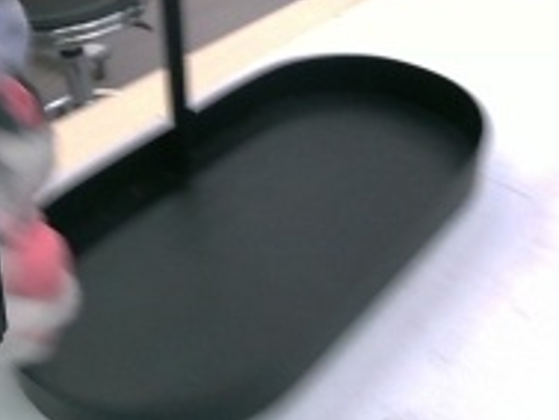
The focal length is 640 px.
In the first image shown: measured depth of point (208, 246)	332 mm
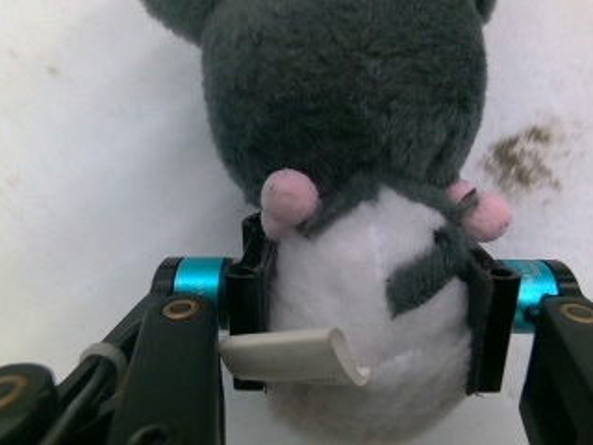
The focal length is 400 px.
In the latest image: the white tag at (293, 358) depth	71 mm
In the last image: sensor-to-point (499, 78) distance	117 mm
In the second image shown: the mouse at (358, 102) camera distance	89 mm
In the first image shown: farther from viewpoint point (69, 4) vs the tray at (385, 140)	Point (69, 4)
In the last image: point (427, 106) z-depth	73 mm
